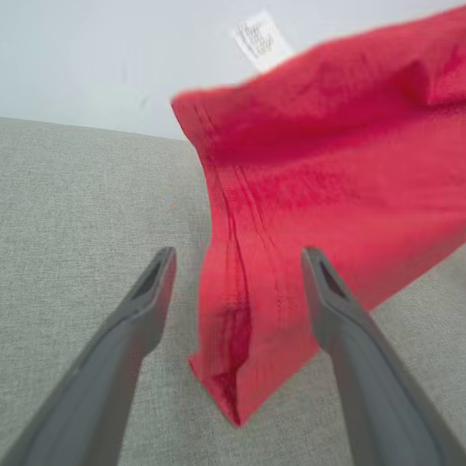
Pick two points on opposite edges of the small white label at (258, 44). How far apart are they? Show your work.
Physical span ~ 6.9 cm
Endpoints: (244, 54), (279, 30)
Span in the image = sqrt((279 - 244)**2 + (54 - 30)**2) = 42 px
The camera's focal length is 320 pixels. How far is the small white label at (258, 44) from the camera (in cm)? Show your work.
Distance from the camera = focal length * physical span / span in the image = 320 * 6.9 / 42 = 52.6 cm
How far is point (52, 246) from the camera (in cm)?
21.2
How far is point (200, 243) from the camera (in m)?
0.256
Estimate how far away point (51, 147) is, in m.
0.310
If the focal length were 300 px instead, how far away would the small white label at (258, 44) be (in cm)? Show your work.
Distance from the camera = focal length * physical span / span in the image = 300 * 6.9 / 42 = 49.3 cm
